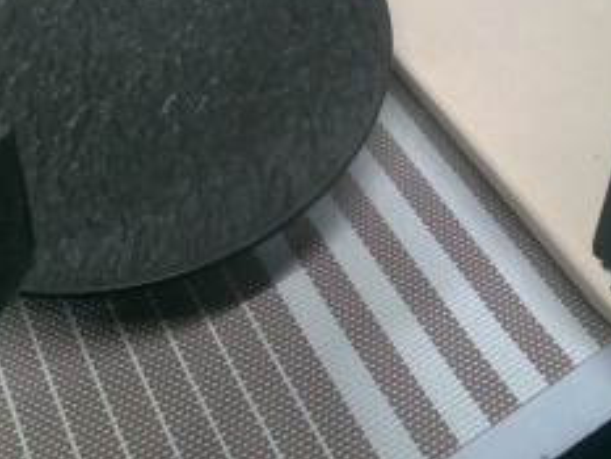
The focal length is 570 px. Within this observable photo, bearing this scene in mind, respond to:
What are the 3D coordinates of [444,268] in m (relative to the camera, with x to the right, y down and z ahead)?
(0.047, 0.013, 0.196)

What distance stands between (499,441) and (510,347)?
29 mm

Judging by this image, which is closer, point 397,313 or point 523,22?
point 397,313

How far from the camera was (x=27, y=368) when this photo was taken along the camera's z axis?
0.572ft

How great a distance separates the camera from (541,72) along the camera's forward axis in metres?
0.229

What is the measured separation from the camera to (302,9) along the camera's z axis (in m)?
0.218

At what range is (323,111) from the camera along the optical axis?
0.194 m

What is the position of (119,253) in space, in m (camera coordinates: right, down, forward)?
(-0.057, 0.007, 0.170)

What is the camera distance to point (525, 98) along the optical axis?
223 mm

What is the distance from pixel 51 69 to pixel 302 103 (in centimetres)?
9.8

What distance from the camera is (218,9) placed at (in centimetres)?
22.0

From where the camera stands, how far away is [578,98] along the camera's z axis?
224 millimetres

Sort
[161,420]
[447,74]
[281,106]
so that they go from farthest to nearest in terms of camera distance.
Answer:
[447,74] → [281,106] → [161,420]

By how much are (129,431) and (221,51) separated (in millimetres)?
136

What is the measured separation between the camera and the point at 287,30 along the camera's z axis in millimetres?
214

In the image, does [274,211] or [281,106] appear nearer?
[274,211]

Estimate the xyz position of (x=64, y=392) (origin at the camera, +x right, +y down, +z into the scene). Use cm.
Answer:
(-7.3, 4.9, 17.2)

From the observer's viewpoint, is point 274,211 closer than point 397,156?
Yes

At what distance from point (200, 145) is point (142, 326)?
6.3 centimetres

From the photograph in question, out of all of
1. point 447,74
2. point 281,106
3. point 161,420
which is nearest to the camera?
point 161,420

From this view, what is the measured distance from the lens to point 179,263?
0.168 m

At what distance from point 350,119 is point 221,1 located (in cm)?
7.9

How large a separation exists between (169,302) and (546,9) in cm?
19.8
